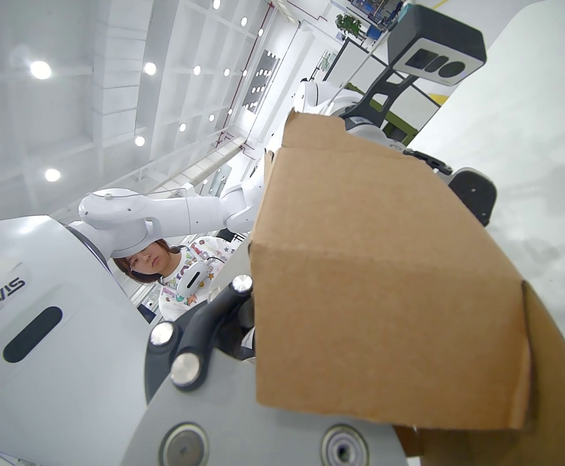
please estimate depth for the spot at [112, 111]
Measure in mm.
3712 millimeters
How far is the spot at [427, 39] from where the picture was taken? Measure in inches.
5.2 inches
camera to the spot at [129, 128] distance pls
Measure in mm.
4166 millimeters
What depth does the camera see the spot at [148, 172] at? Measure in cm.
479.6 centimeters
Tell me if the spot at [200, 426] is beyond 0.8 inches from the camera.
yes
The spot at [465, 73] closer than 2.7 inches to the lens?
no
